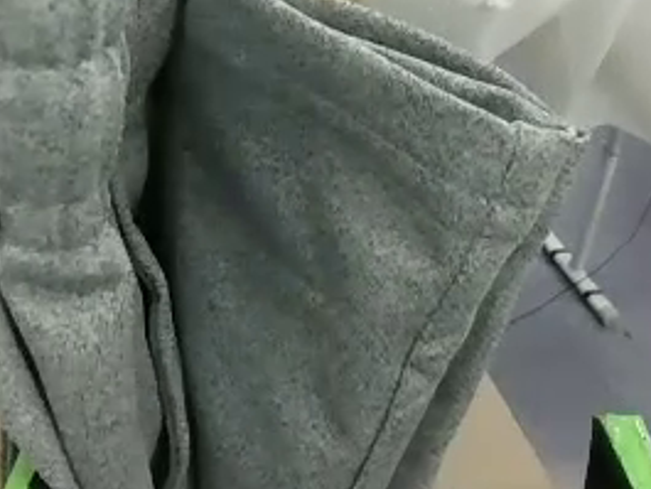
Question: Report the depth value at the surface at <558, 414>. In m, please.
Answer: 2.06 m.

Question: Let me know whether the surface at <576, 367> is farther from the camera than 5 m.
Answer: No.

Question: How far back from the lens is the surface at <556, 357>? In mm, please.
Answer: 2243 mm.

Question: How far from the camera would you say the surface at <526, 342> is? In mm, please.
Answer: 2296 mm.

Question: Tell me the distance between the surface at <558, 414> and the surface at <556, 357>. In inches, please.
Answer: 9 in.

